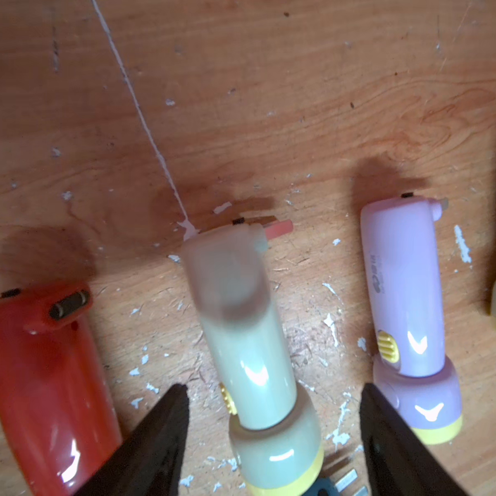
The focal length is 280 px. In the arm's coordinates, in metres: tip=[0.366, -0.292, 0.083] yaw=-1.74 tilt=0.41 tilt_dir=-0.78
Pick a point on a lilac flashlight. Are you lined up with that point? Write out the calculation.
Lilac flashlight: pixel (417, 381)
Where the gripper would land: (255, 349)
Offset right in the image ~ 0.088 m
Offset up in the image ~ -0.029 m
Image right, in the arm's axes = (cos(yaw), sin(yaw)) = (cos(-1.74), sin(-1.74)) = (-0.168, -0.986)
Image up, in the arm's axes = (-sin(yaw), cos(yaw)) = (0.986, -0.168)
Move = offset right * image right + offset up * image up = 0.088 * (-0.168, -0.986) + (-0.029) * (0.986, -0.168) = (-0.043, -0.082) m
New position = tip + move = (0.366, -0.292) + (-0.043, -0.082) = (0.323, -0.374) m
Distance to move = sqrt((-0.043)**2 + (-0.082)**2) = 0.093 m
Lined up (within 0.02 m)? 0.093 >= 0.02, so no
